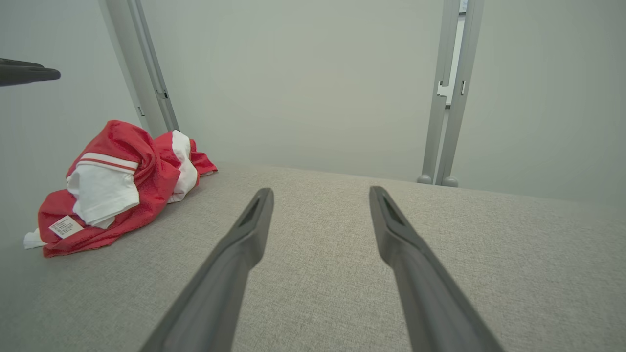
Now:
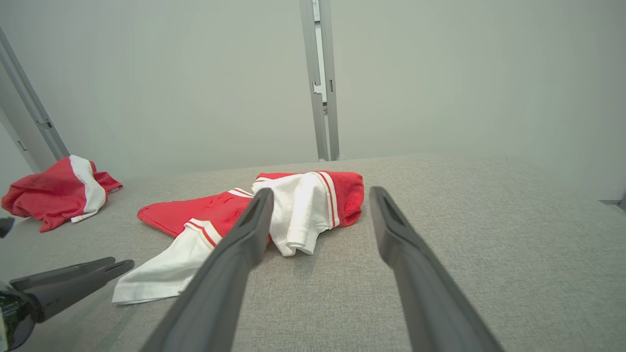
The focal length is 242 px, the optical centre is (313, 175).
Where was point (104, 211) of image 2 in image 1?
[194, 198]
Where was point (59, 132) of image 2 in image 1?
[172, 104]
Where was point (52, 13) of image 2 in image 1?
out of view
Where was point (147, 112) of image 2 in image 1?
[249, 96]
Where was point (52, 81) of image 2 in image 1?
[172, 56]
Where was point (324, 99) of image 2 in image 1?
[448, 103]
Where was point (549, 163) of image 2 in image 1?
out of view
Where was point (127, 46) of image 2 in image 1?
[242, 26]
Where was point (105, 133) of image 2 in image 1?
[209, 111]
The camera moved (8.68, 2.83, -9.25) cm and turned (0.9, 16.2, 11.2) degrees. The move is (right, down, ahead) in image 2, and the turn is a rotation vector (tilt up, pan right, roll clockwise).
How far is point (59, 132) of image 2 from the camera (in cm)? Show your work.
Match in image 1: (172, 104)
Lens distortion: too large to triangulate
Estimated depth ≈ 86.4 cm
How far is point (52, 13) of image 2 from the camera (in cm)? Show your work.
Match in image 1: out of view, so can't triangulate
Estimated depth ≈ 69.0 cm
